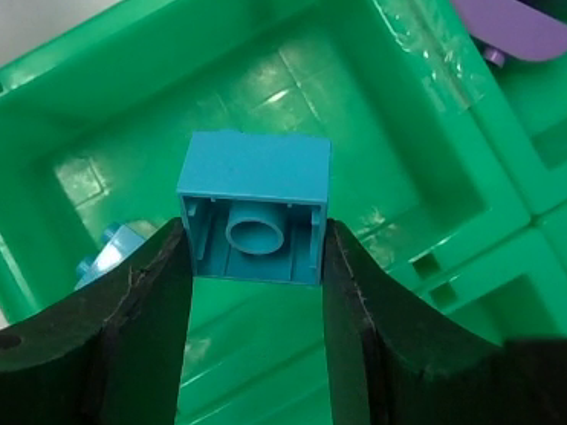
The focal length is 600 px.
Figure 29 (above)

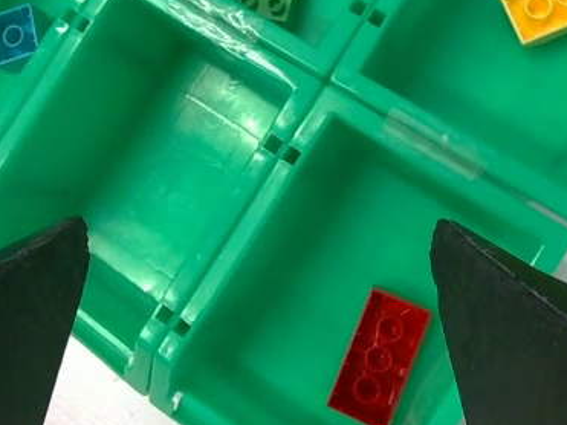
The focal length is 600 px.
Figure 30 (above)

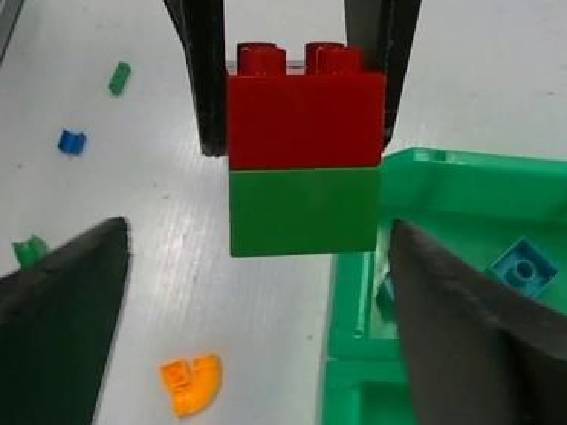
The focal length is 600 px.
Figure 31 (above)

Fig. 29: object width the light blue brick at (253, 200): 31 mm
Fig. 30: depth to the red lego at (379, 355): 300 mm
